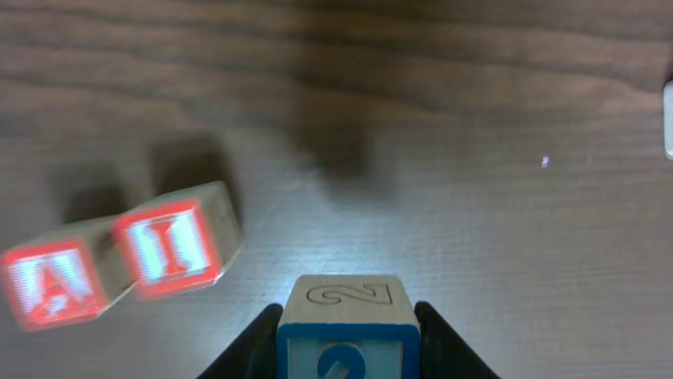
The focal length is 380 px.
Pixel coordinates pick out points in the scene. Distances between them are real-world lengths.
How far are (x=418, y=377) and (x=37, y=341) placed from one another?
186 millimetres

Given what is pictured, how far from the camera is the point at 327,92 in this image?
0.147 m

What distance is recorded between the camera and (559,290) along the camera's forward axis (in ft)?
0.539

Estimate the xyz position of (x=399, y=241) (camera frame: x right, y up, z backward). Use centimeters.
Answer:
(2.7, -2.2, -16.0)

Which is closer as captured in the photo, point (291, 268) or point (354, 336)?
point (354, 336)

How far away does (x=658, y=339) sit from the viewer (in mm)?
169

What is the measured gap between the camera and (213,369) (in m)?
0.065

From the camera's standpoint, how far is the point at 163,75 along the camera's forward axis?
5.74 inches

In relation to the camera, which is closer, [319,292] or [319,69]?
[319,292]

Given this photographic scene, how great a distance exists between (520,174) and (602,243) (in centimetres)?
5.0

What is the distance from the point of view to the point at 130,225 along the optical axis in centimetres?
12.7

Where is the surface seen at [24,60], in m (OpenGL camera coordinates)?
(-0.120, 0.050, -0.145)

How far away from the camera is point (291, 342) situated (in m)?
0.076

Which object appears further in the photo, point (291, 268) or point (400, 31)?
point (291, 268)

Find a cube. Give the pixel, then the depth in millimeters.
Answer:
(51, 287), 132 millimeters

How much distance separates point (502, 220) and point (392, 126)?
62 mm

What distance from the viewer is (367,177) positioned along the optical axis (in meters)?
0.154

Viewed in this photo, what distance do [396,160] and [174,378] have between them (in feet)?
0.470
